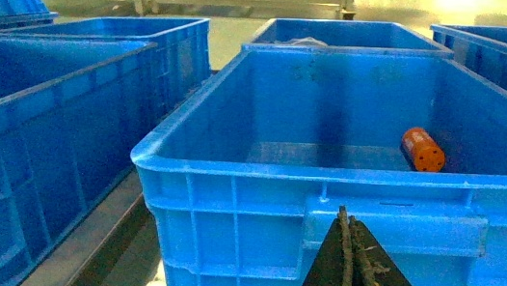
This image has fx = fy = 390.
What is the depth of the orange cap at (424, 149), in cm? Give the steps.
Real size: about 4.6 cm
Opposite edges: (410, 162), (434, 141)
Apparent size = sqrt((434 - 410)^2 + (162 - 141)^2) = 32 px
Depth = focal length * real size / apparent size = 390 * 4.6 / 32 = 56.1 cm
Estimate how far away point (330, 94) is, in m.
0.622
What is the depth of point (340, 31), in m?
1.039
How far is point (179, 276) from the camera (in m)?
0.264
